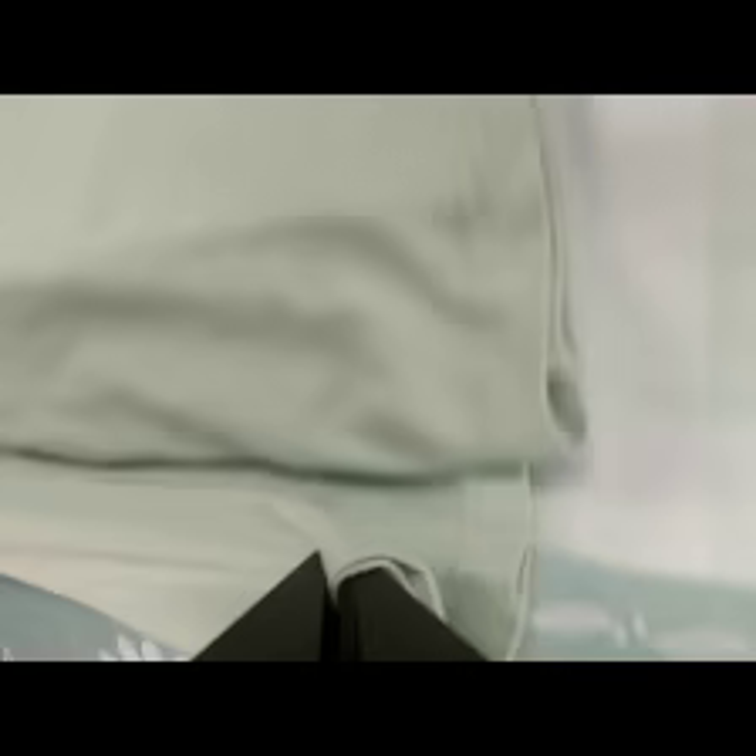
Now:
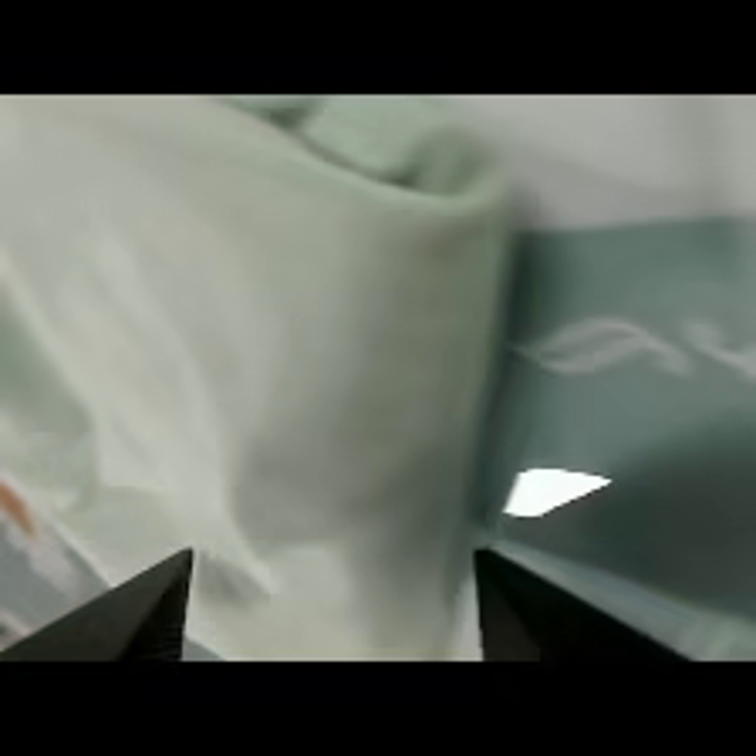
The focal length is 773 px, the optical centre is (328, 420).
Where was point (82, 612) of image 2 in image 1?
on the gripper
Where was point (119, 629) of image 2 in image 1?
on the gripper
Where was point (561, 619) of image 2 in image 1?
on the gripper
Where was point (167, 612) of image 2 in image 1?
on the gripper
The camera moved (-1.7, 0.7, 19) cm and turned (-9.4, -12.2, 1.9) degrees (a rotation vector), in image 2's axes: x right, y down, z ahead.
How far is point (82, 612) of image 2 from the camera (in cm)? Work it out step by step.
Match in image 1: it moves with the camera, so can't triangulate
Depth by eye ≈ 15.1 cm
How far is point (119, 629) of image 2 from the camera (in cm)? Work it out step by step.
Match in image 1: it moves with the camera, so can't triangulate
Depth by eye ≈ 14.5 cm
